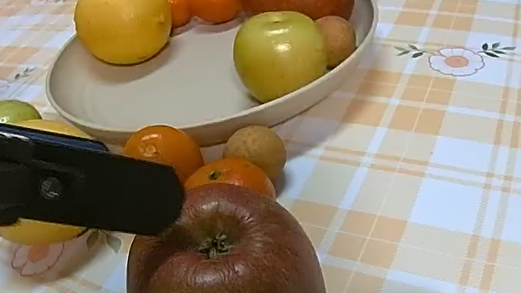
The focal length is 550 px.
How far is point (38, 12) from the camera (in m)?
0.491
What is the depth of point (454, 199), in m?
0.210
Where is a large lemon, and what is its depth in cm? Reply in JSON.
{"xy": [123, 15], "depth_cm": 31.8}
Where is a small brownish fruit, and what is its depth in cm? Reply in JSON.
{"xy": [258, 145], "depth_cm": 23.0}
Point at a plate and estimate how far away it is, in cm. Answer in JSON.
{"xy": [188, 89], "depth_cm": 31.0}
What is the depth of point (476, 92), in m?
0.257
